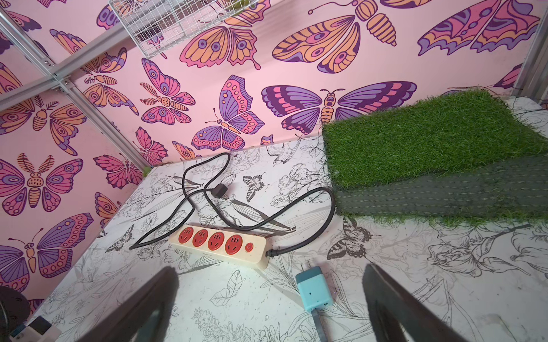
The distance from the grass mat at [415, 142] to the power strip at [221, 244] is 43.1 centimeters.
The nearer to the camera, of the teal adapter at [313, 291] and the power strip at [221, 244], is the teal adapter.
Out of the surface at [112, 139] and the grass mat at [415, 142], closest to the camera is the grass mat at [415, 142].
